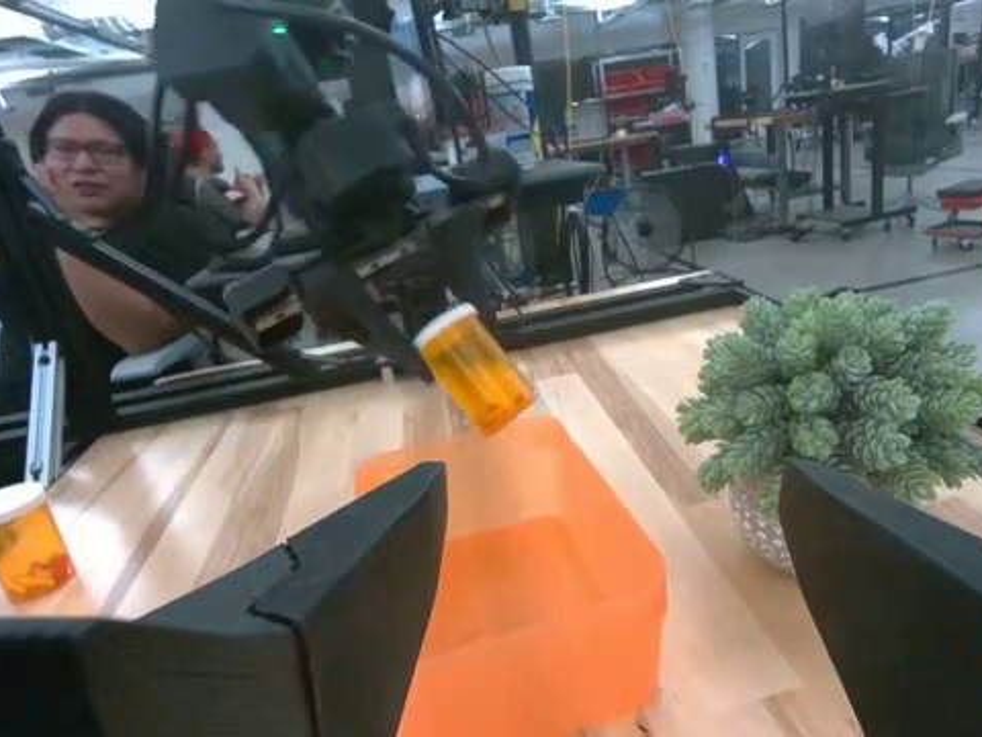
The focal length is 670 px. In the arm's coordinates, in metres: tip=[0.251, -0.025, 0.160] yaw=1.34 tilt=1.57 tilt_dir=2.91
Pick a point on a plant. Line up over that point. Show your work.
Plant: pixel (843, 385)
Spot straight below the gripper: below the image
Offset right in the image ≈ 0.117 m
Offset up in the image ≈ 0.187 m
Image right, in the arm's axes = (cos(yaw), sin(yaw)) = (cos(1.34), sin(1.34)) = (0.229, 0.973)
Image up, in the arm's axes = (-sin(yaw), cos(yaw)) = (-0.973, 0.229)
Move = offset right × image right + offset up × image up = 0.117 × (0.229, 0.973) + 0.187 × (-0.973, 0.229) = (-0.155, 0.157) m
Target = tip + move = (0.251, -0.025) + (-0.155, 0.157) = (0.096, 0.132) m
Distance to move = √((-0.155)² + 0.157²) = 0.221 m
Lined up before moving (within 0.02 m)? 0.221 ≥ 0.02, so no
